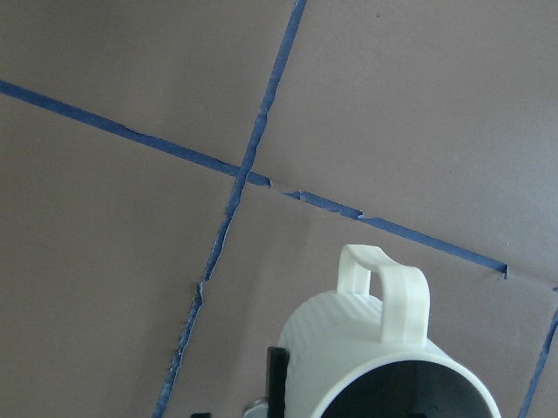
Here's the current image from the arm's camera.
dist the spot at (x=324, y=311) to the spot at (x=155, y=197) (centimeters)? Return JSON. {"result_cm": 19.8}
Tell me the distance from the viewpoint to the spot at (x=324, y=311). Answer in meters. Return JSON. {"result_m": 0.227}
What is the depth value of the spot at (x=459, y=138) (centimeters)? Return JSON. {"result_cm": 41.7}
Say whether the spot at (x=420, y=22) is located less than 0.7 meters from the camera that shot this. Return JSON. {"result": true}
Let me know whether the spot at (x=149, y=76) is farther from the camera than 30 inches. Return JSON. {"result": false}
